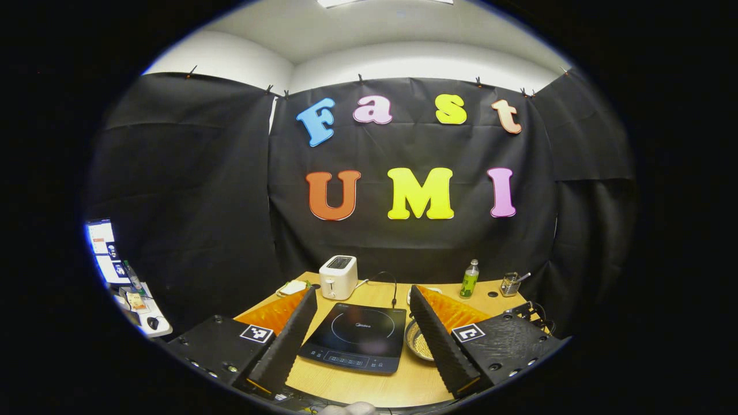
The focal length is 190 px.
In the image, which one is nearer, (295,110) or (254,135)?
(254,135)

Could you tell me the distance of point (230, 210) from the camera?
2.576 ft

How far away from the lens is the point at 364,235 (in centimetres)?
95.1

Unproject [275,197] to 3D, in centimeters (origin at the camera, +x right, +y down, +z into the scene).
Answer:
(-55.6, -9.0, 101.8)

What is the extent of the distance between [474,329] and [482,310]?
0.691 m

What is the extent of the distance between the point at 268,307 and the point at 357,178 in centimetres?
89.6

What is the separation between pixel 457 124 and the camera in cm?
83.2

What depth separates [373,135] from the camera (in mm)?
922

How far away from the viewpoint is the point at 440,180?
87.4cm

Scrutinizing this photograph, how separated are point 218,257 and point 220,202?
328mm

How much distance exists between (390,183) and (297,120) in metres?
0.774

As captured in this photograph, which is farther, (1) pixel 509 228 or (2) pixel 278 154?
(2) pixel 278 154

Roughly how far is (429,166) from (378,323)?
81.8cm

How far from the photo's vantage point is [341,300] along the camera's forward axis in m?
0.676

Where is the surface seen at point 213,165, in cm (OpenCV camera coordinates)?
(-79.9, -26.8, 68.5)

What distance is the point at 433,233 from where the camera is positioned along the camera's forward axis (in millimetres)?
883

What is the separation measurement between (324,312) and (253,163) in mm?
964

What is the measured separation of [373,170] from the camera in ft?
3.068

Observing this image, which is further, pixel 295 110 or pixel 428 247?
pixel 295 110

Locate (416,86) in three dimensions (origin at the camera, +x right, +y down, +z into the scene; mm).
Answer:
(302, -868, 855)

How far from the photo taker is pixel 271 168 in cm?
103.5
